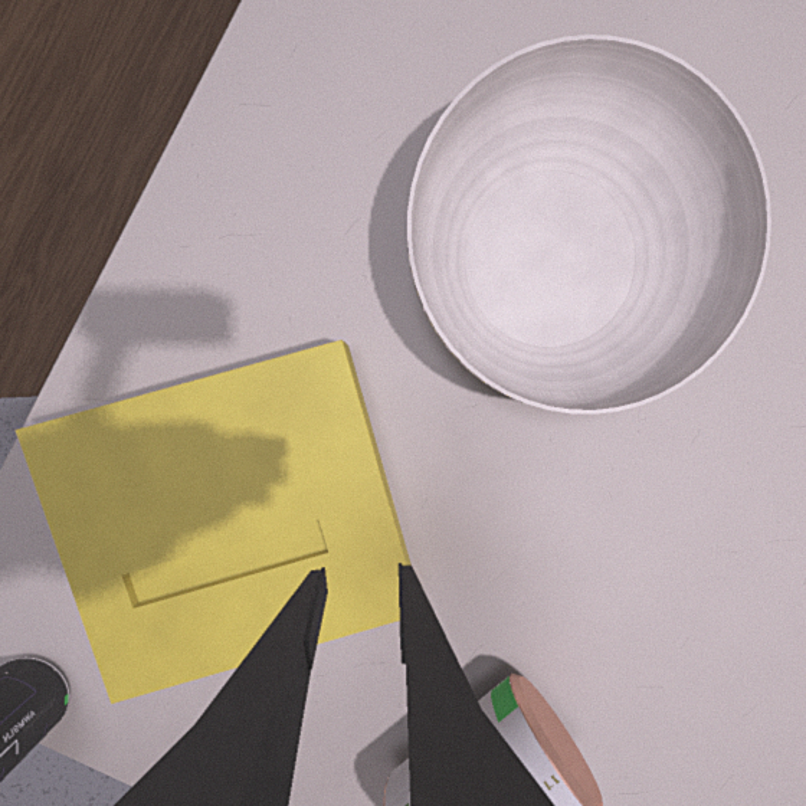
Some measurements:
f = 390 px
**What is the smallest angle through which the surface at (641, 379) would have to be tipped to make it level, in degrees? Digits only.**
63

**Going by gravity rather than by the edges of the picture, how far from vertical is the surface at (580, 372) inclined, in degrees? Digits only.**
51

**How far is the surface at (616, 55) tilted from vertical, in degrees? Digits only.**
6

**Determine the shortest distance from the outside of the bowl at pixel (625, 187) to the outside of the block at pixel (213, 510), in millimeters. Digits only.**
48

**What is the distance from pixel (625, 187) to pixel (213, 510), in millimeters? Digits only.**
318

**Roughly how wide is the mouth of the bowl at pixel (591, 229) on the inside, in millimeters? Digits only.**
186

